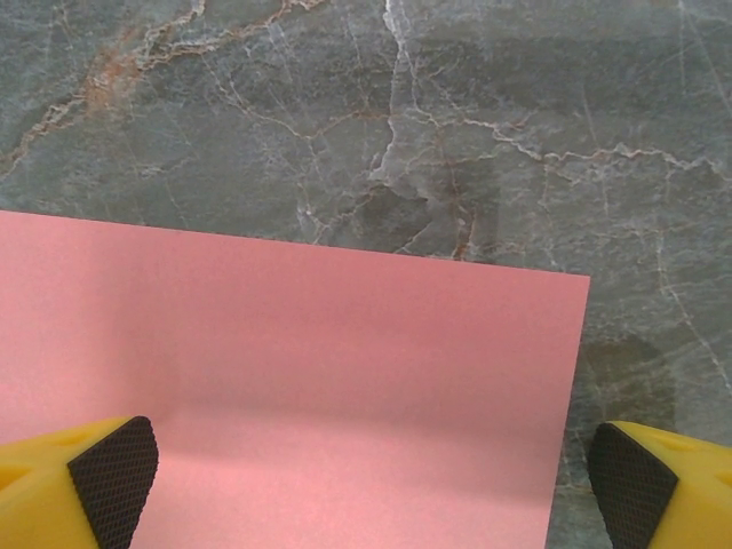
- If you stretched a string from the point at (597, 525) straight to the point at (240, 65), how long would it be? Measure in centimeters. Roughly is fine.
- 12 cm
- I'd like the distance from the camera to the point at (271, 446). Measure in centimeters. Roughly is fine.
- 10 cm
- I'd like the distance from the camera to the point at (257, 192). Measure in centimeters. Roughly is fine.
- 10 cm
